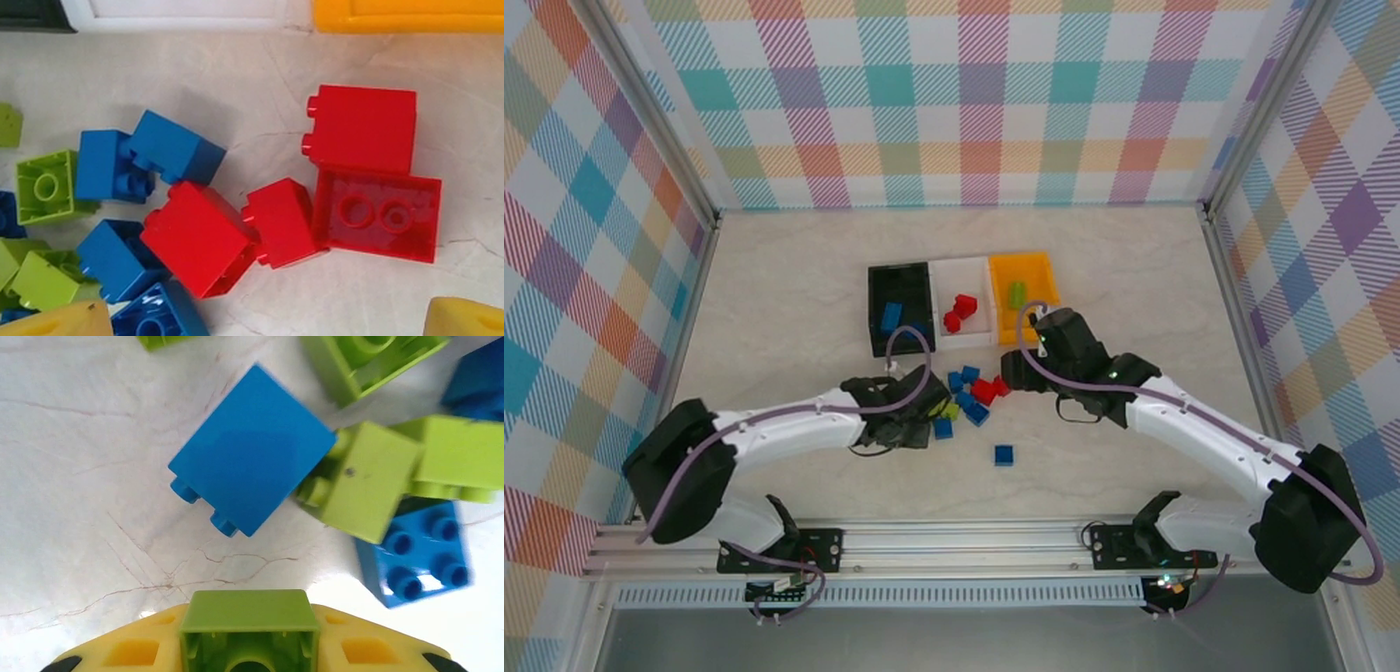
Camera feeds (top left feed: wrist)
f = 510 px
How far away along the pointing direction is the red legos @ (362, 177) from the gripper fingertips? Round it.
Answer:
Roughly 4 inches.
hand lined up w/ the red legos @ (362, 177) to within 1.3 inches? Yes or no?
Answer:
No.
